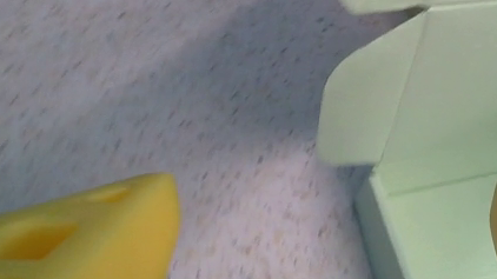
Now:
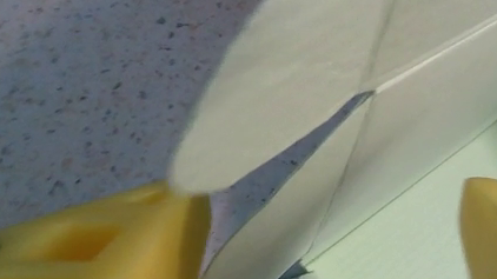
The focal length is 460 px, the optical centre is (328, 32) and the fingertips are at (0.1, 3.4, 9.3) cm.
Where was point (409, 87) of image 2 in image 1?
[448, 21]
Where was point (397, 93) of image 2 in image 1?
[440, 20]
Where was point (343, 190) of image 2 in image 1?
[408, 100]
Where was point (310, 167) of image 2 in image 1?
[390, 39]
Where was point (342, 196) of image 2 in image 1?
[407, 110]
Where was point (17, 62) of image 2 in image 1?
[231, 20]
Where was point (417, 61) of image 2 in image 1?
[456, 1]
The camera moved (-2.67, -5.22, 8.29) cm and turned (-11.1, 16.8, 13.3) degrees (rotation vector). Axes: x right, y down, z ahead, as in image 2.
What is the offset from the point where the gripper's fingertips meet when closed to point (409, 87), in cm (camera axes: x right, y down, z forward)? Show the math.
Match in image 1: (448, 21)
Lens distortion: small
With the camera's turn undone = (448, 21) rotated by (11.1, -16.8, -13.3) degrees = (297, -80)
Parallax in y = -80 − 87 = -167 px
Pixels from centre = -80 − 32 = -112 px
Depth = (focal length × move down − pixels from centre × move ahead) / parallax = (460 × (-5.22) − (-112) × 8.29) / (-167) = (-2401.2 − (-928.48)) / (-167) = -1472.72 / (-167) = 8.8 cm
Right of the camera = (x − centre x) × depth / focal length = (409 − 328) × 8.8 / 460 = 1.5 cm
Down from the camera = (y − centre y) × depth / focal length = (87 − 32) × 8.8 / 460 = 1.1 cm
From the fingertips = (right, down, depth) − fingertips = (1.5, 1.1, 8.8) − (0.1, 3.4, 9.3) = (1.4, -2.3, -0.5) cm
Between the fingers? no
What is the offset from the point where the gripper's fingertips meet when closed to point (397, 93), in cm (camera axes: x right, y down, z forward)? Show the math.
Match in image 1: (440, 20)
Lens distortion: small
With the camera's turn undone = (440, 20) rotated by (11.1, -16.8, -13.3) degrees = (289, -79)
Parallax in y = -79 − 93 = -172 px
Pixels from centre = -79 − 32 = -111 px
Depth = (focal length × move down − pixels from centre × move ahead) / parallax = (460 × (-5.22) − (-111) × 8.29) / (-172) = (-2401.2 − (-920.19)) / (-172) = -1481.01 / (-172) = 8.6 cm
Right of the camera = (x − centre x) × depth / focal length = (397 − 328) × 8.6 / 460 = 1.3 cm
Down from the camera = (y − centre y) × depth / focal length = (93 − 32) × 8.6 / 460 = 1.1 cm
From the fingertips = (right, down, depth) − fingertips = (1.3, 1.1, 8.6) − (0.1, 3.4, 9.3) = (1.2, -2.3, -0.7) cm
Between the fingers? no
